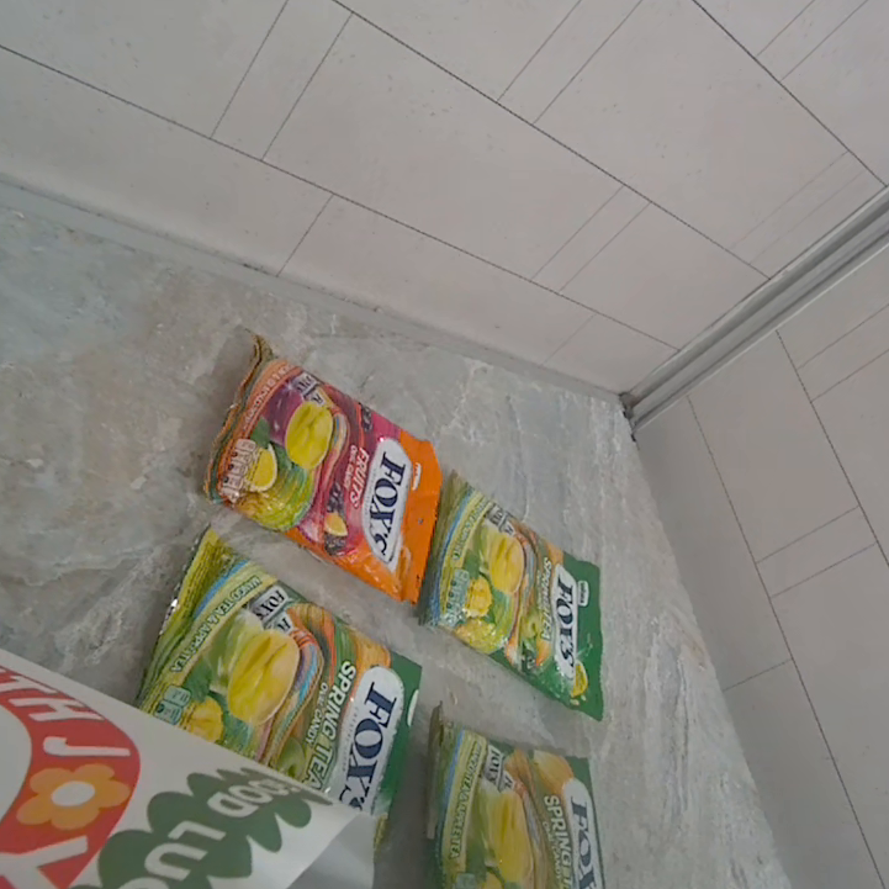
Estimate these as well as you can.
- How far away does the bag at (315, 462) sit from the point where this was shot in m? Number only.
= 0.547
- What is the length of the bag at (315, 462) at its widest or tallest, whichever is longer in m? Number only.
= 0.162
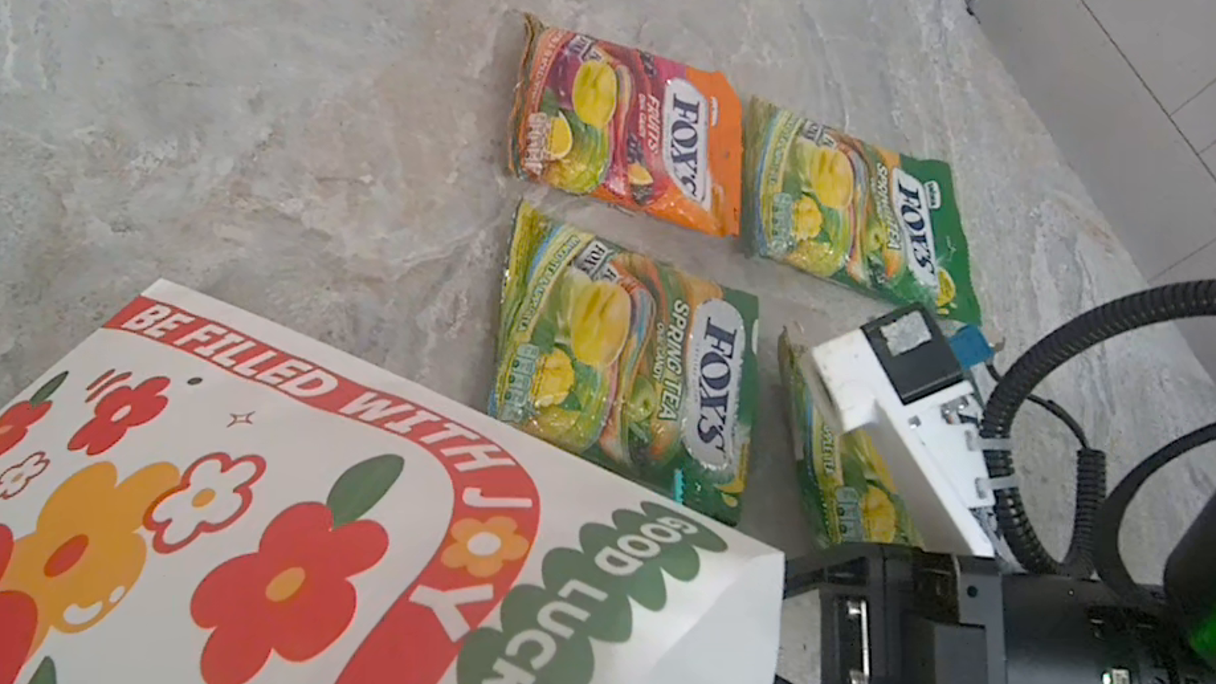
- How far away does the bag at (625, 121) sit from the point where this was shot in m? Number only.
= 0.584
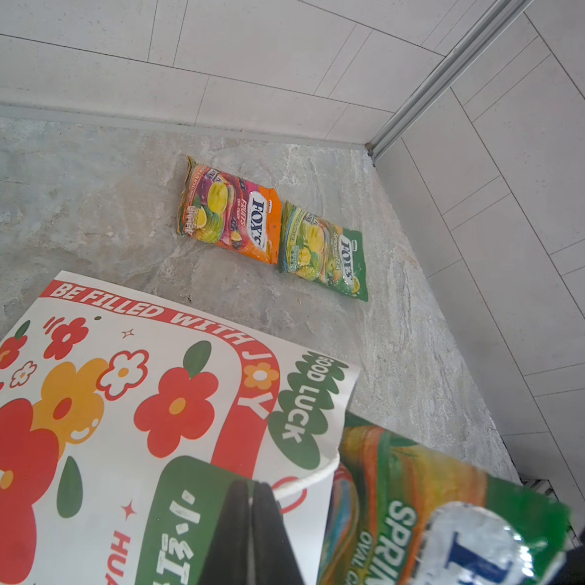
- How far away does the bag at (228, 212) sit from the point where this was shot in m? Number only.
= 0.488
